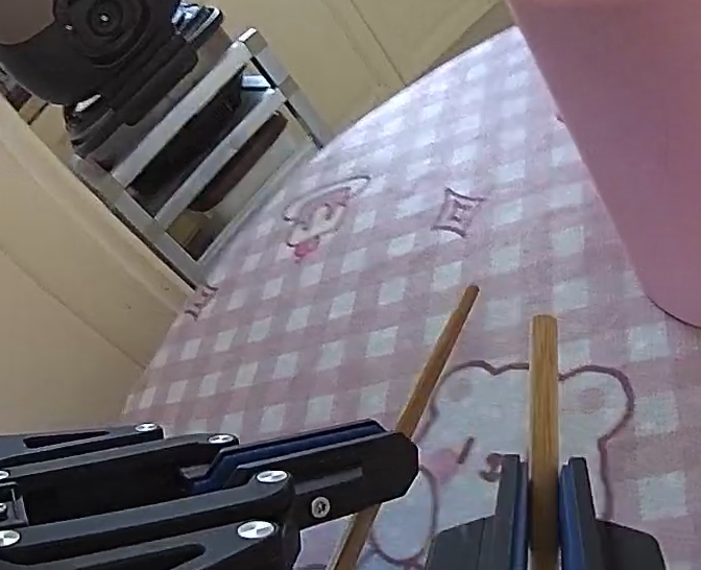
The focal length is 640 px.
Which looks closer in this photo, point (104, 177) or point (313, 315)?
point (313, 315)

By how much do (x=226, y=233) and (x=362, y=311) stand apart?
2.339 feet

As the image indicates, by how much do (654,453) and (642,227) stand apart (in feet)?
0.193

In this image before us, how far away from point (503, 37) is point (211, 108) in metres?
0.627

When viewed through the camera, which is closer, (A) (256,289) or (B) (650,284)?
(B) (650,284)

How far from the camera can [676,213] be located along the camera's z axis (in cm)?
13.3

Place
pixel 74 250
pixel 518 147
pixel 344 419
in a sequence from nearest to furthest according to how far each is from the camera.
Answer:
pixel 344 419
pixel 518 147
pixel 74 250

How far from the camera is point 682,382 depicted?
15.5 centimetres

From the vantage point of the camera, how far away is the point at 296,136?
3.174 feet

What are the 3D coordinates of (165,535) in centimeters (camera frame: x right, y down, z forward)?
(-3.7, 4.4, 11.0)

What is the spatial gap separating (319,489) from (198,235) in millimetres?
836

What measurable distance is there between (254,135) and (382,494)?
0.828 m

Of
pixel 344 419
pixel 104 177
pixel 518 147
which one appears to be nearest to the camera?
pixel 344 419

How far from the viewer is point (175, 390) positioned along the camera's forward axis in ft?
0.986

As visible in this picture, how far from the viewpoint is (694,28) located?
0.303 feet

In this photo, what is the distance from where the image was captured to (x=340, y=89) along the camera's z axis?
1673 millimetres

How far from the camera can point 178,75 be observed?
0.831 meters

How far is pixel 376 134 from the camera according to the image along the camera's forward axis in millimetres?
343

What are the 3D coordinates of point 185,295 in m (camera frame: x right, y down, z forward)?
(-0.121, 0.007, 0.456)

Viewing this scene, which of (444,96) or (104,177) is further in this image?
(104,177)

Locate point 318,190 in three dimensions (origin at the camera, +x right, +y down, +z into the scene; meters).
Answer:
(-0.018, -0.049, 0.337)

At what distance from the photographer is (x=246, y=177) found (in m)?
0.940

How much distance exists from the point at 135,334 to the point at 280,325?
0.613ft
